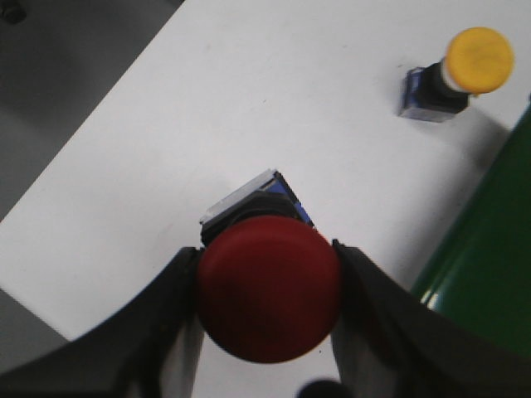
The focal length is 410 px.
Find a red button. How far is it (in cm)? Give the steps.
Location: (270, 299)
Edge pixels: (268, 215), (268, 363)
Size in pixels = 363 - 215 = 148 px
Physical size ≈ 3.7 cm
Depth = focal length * physical size / size in pixels = 410 * 3.7 / 148 = 10.2 cm
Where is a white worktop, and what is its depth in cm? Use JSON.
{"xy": [207, 124], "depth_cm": 29.3}
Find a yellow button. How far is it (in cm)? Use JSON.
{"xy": [465, 71], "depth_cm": 22.7}
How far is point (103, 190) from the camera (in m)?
0.283
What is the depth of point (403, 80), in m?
0.302
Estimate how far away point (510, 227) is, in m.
0.223
